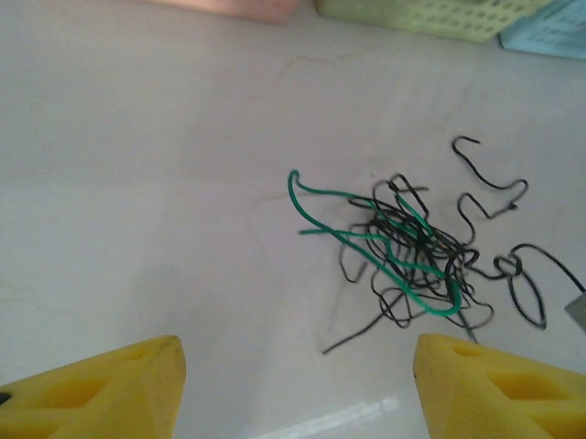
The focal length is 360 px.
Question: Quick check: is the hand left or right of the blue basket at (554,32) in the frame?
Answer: Left.

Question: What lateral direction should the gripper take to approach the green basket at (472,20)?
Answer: Right.

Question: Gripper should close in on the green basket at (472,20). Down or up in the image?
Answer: Up.

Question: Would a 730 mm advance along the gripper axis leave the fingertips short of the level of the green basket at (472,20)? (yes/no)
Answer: No.

